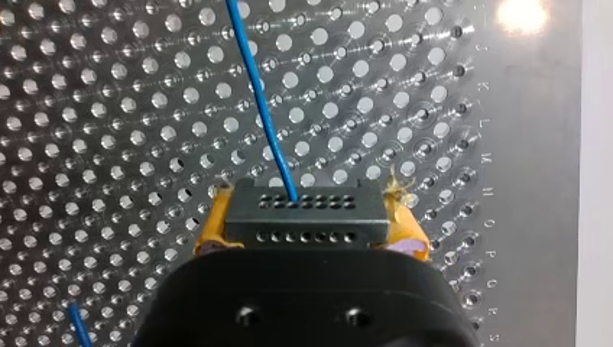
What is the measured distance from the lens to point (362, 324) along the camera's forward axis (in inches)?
2.92

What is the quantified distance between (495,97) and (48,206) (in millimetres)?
287

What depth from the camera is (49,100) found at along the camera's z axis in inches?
10.61

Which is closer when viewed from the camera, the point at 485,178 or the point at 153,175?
the point at 485,178

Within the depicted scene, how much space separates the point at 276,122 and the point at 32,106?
15.4cm

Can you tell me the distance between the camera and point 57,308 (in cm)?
31.7

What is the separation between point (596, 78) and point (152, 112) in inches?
9.83

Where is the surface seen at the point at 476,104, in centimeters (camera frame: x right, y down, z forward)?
(9.3, -4.0, 23.7)

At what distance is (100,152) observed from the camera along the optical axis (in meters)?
0.27

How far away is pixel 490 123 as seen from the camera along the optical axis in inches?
9.41

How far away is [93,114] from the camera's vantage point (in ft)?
0.87

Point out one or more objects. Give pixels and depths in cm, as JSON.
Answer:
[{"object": "black rectangular plastic connector", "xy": [301, 210], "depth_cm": 12.0}, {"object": "perforated metal bench", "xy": [109, 109], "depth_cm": 26.4}]

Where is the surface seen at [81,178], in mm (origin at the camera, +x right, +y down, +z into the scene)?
(-144, 0, 281)

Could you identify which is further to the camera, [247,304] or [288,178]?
[288,178]

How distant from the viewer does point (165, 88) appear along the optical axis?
0.26 metres

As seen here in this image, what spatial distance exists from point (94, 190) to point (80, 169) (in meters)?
0.02

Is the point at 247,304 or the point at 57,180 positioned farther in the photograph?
the point at 57,180

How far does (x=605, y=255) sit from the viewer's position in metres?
0.26
